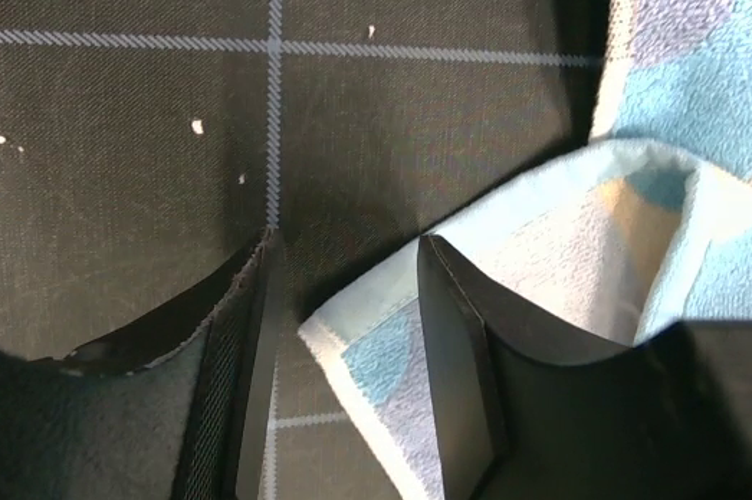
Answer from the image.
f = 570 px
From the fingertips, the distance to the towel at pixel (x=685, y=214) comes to 9.4 cm.
